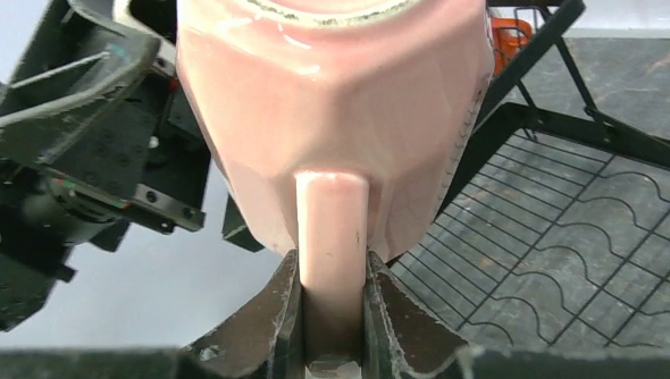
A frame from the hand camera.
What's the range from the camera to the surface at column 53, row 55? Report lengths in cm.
20.6 cm.
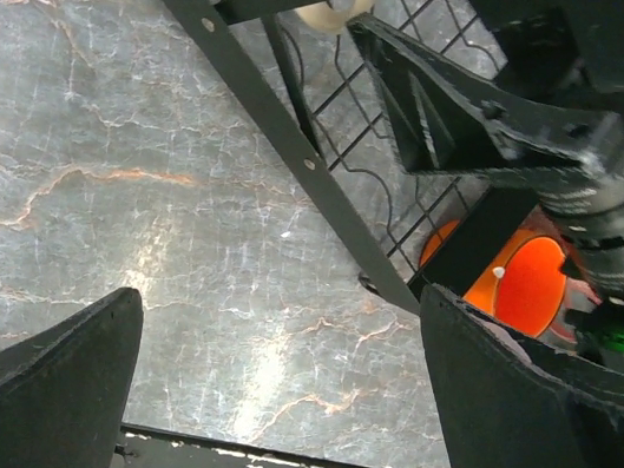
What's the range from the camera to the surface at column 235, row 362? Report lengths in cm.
37.2 cm.
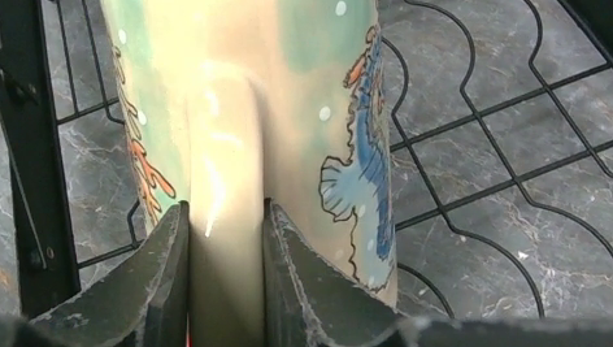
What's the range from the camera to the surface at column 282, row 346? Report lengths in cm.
8.7 cm.
